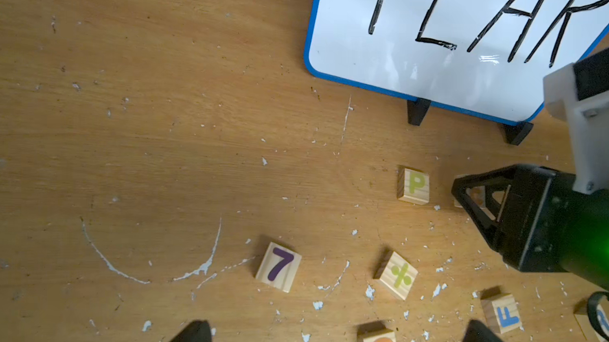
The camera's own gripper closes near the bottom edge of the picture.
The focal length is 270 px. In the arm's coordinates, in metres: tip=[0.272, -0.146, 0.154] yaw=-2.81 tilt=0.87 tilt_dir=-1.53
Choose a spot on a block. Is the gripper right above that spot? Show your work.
Block: pixel (278, 267)
Spot straight below the gripper: (268, 306)
Error right in the image ≈ 0.004 m
Error up in the image ≈ 0.027 m
Image right, in the arm's axes = (cos(yaw), sin(yaw)) = (cos(-2.81), sin(-2.81)) = (-0.946, -0.326)
Image up, in the arm's axes = (-sin(yaw), cos(yaw)) = (0.326, -0.946)
Move = error right × image right + error up × image up = 0.004 × (-0.946, -0.326) + 0.027 × (0.326, -0.946) = (0.005, -0.027) m
New position = tip + move = (0.272, -0.146) + (0.005, -0.027) = (0.277, -0.173) m
Length of the move = √(0.005² + (-0.027)²) = 0.027 m
Lined up (within 0.02 m)? 0.027 ≥ 0.02, so no
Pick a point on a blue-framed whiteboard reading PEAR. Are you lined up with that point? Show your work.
Blue-framed whiteboard reading PEAR: pixel (447, 18)
Spot straight below the gripper: (268, 306)
Error right in the image ≈ 0.140 m
Error up in the image ≈ 0.240 m
Image right, in the arm's axes = (cos(yaw), sin(yaw)) = (cos(-2.81), sin(-2.81)) = (-0.946, -0.326)
Image up, in the arm's axes = (-sin(yaw), cos(yaw)) = (0.326, -0.946)
Move = error right × image right + error up × image up = 0.140 × (-0.946, -0.326) + 0.240 × (0.326, -0.946) = (-0.054, -0.273) m
New position = tip + move = (0.272, -0.146) + (-0.054, -0.273) = (0.218, -0.419) m
Length of the move = √((-0.054)² + (-0.273)²) = 0.278 m
Lined up (within 0.02 m)? 0.278 ≥ 0.02, so no
